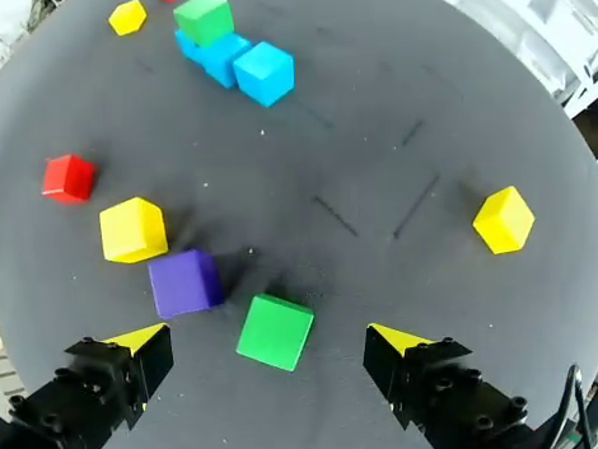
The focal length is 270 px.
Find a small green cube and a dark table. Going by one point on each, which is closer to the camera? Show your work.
Small green cube: at (275, 331), depth: about 11.8 cm
Dark table: at (398, 167), depth: about 15.9 cm
Comparison: 11.8 < 15.9
Closer: small green cube
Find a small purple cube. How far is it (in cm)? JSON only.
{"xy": [185, 283], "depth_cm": 12.6}
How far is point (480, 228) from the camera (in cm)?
14.3
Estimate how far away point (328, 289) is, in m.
0.149
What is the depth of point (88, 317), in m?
0.158
